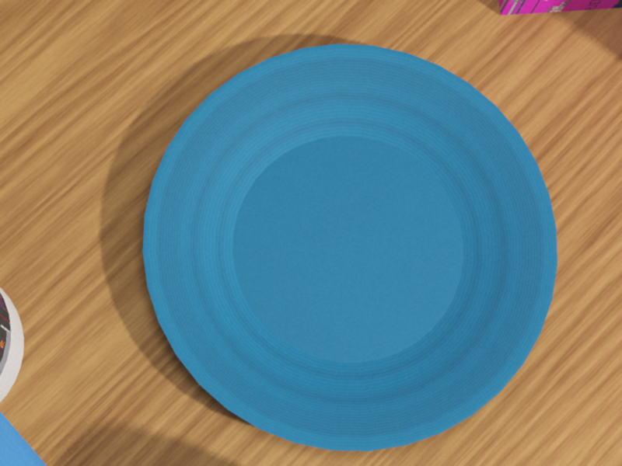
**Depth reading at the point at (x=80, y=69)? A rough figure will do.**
67 cm

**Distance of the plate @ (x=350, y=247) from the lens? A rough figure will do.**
66 cm

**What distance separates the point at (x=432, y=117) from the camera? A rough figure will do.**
67 cm

